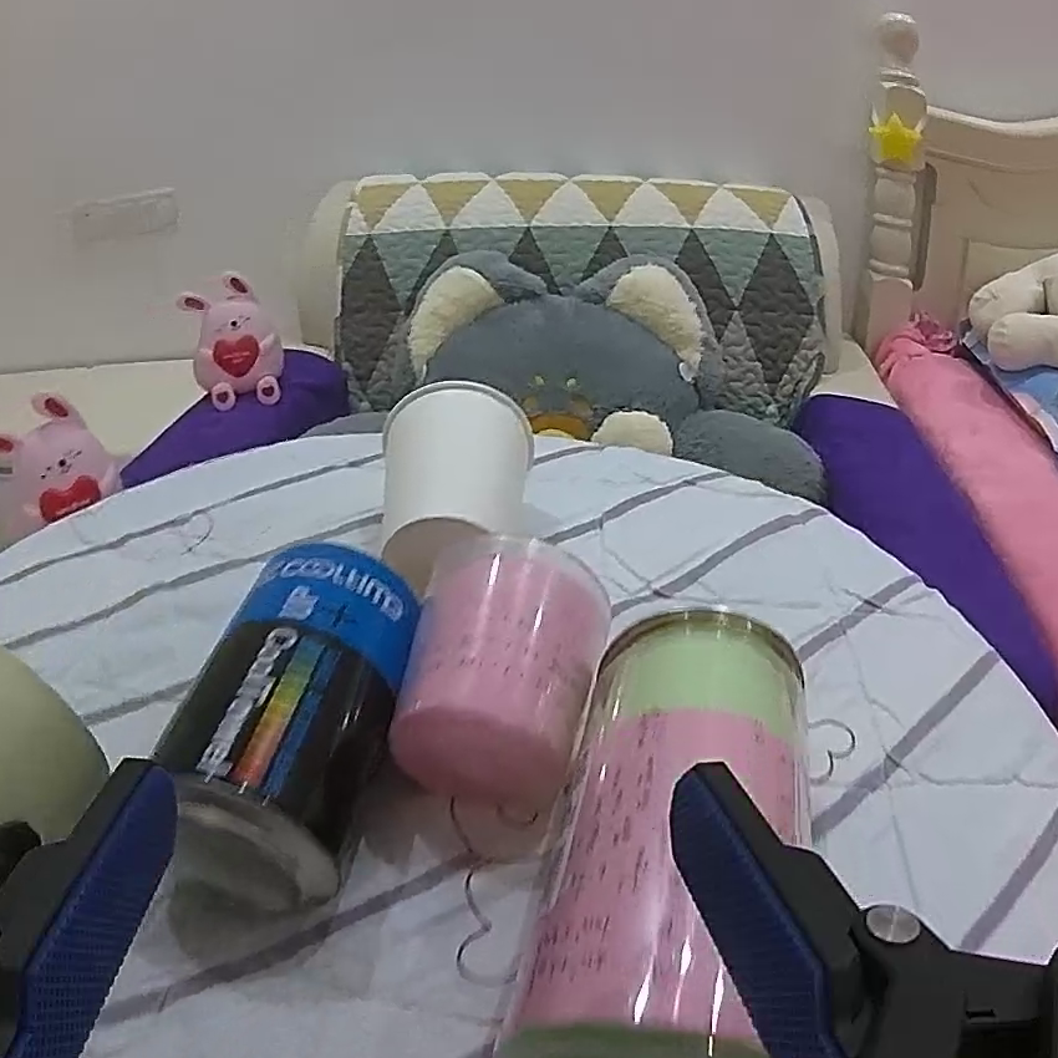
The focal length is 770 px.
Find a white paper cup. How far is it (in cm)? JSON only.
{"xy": [453, 468], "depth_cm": 30.9}
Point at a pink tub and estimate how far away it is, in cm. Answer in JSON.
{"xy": [509, 680], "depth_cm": 21.5}
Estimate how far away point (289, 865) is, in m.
0.183
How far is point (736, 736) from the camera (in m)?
0.170
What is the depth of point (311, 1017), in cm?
17.8
